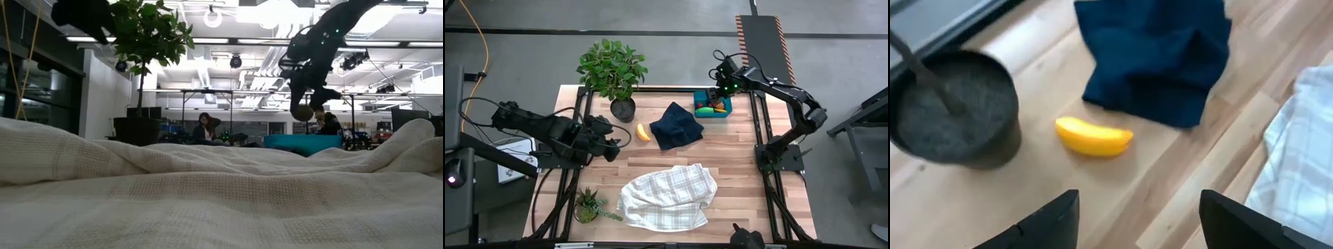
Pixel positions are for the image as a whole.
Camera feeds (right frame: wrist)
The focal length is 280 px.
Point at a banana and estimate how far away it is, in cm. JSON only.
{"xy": [1093, 137], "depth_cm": 32.4}
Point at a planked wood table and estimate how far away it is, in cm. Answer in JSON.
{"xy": [1127, 213], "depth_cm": 33.3}
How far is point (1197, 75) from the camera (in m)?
0.380
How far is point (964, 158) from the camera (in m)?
0.249
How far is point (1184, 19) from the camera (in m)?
0.406
